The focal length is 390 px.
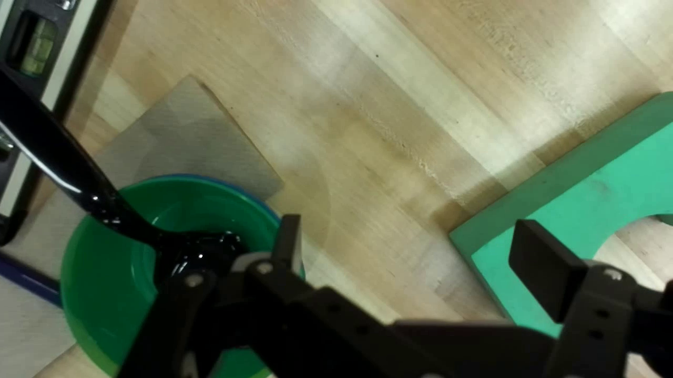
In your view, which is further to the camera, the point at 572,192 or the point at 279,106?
the point at 279,106

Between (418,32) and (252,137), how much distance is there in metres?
0.12

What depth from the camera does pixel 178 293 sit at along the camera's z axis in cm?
9.9

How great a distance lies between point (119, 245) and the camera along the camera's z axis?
0.713 feet

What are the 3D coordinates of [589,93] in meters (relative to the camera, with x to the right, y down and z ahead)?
(0.151, -0.057, 0.230)

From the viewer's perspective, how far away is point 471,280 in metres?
0.25

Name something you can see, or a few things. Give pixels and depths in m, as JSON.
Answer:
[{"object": "black spoon", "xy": [132, 220], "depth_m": 0.183}]

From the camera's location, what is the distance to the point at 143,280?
0.768 ft

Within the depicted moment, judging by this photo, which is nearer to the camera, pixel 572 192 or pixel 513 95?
pixel 572 192

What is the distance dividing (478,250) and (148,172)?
19.6 cm

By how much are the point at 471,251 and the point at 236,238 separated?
0.13 meters

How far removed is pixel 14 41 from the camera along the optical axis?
20.8cm

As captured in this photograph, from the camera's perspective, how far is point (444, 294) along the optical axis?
25.4cm

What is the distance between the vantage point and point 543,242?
0.14 meters

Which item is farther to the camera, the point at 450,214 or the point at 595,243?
the point at 450,214

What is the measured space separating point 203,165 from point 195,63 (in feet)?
0.20

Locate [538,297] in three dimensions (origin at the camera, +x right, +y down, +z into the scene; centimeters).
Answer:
(7.3, 3.9, 13.9)

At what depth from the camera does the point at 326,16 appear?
0.22m
